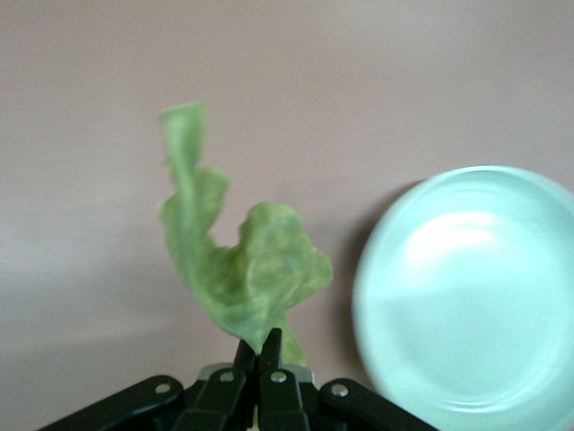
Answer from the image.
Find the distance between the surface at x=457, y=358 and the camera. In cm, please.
~25.8 centimetres

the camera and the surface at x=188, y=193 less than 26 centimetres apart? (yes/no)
yes

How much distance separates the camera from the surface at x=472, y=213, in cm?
~26.7 centimetres

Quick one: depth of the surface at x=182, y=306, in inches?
~9.8 inches

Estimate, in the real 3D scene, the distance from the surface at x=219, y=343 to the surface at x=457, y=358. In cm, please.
~16.8 centimetres

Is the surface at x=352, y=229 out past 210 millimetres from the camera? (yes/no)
yes

